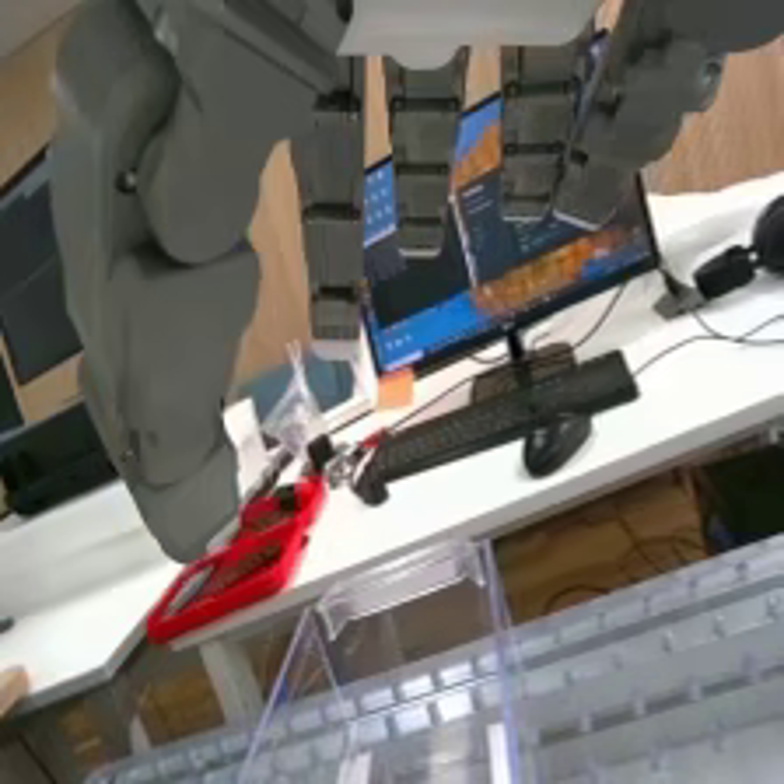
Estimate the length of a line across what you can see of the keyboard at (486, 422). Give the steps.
Actual span ~ 41.9 cm
Opposite edges: (377, 459), (629, 375)
Apparent span = sqrt((629 - 377)**2 + (459 - 375)**2) = 266 px
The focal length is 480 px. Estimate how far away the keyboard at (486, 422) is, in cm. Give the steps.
Distance from the camera = focal length * actual span / apparent span = 480 * 41.9 / 266 = 75.6 cm
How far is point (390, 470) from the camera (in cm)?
78.9
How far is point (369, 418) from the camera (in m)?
1.24
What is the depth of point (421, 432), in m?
0.87
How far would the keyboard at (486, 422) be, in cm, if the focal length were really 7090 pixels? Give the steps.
Distance from the camera = focal length * actual span / apparent span = 7090 * 41.9 / 266 = 1116.8 cm
